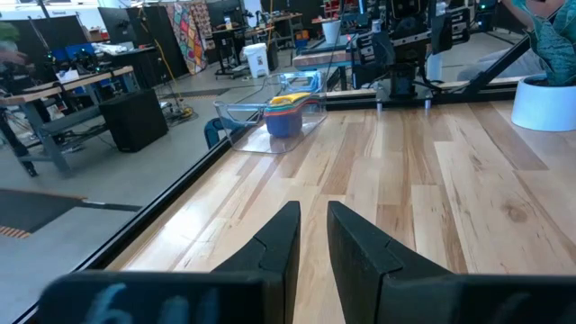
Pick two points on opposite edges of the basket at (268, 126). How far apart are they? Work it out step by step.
True span ≈ 24.7 cm
Opposite edges: (228, 138), (324, 91)
Apparent span = √((324 - 228)² + (138 - 91)²) = 107 px
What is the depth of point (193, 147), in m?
3.115
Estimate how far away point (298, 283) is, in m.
0.294
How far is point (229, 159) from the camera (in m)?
0.591
